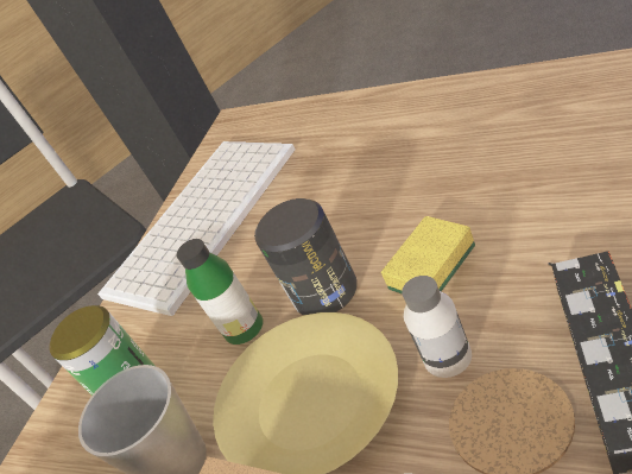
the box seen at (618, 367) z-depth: 55 centimetres
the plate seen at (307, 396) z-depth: 68 centimetres
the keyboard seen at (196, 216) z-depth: 94 centimetres
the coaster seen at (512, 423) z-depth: 58 centimetres
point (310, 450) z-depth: 63 centimetres
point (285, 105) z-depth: 110 centimetres
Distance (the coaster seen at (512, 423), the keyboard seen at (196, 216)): 51 centimetres
